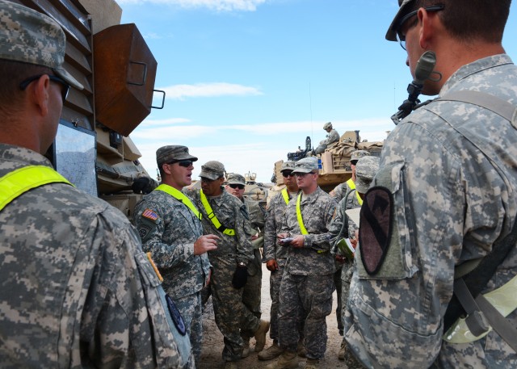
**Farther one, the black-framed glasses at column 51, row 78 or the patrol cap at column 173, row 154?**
The patrol cap.

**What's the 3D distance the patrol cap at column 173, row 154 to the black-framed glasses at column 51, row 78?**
1.58 meters.

